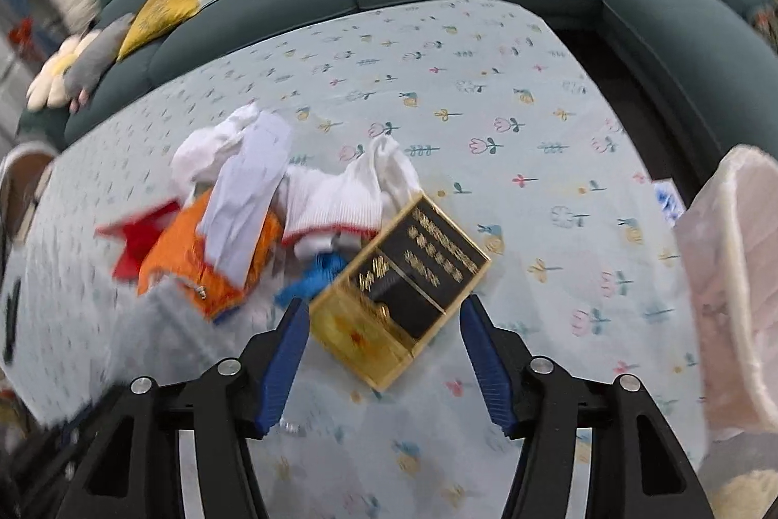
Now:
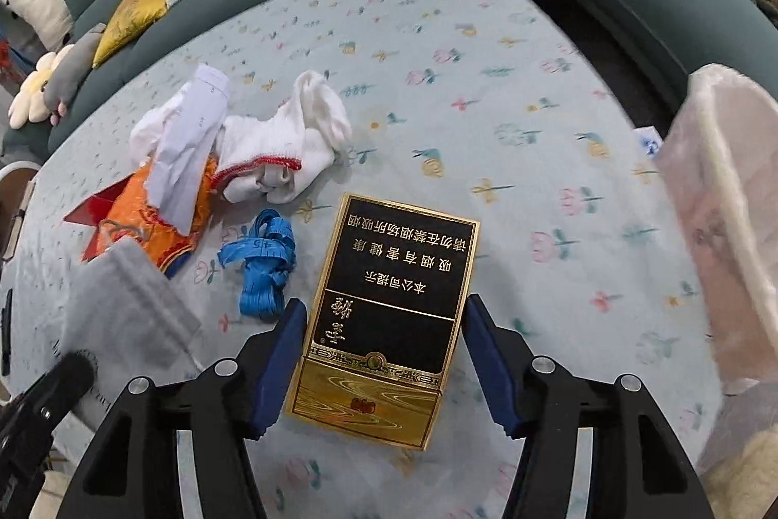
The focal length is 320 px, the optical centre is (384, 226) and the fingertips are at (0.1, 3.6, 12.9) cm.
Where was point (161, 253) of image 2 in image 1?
[210, 301]
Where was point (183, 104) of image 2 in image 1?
[243, 148]
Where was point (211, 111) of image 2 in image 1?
[274, 162]
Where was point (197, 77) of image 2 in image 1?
[259, 125]
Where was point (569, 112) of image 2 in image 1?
[613, 196]
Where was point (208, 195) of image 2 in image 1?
[267, 250]
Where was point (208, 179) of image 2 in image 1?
[267, 232]
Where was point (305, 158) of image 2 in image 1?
[382, 226]
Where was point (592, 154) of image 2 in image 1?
[628, 239]
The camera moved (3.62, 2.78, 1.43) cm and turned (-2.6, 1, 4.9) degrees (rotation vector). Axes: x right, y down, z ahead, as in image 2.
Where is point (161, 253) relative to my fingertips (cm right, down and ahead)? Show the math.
Match in image 1: (210, 301)
Lens distortion: too large to triangulate
Depth by eye ≈ 16.8 cm
Right of the camera ≈ -14.3 cm
Down from the camera ≈ 1.7 cm
Offset = (right, down, depth) − fingertips = (-14.3, 1.7, 16.8) − (0.1, 3.6, 12.9) = (-14.4, -1.9, 3.9) cm
Between the fingers? no
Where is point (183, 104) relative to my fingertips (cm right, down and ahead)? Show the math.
Match in image 1: (243, 148)
Lens distortion: too large to triangulate
Depth by eye ≈ 15.7 cm
Right of the camera ≈ -12.3 cm
Down from the camera ≈ -7.4 cm
Offset = (right, down, depth) − fingertips = (-12.3, -7.4, 15.7) − (0.1, 3.6, 12.9) = (-12.4, -11.0, 2.8) cm
Between the fingers? no
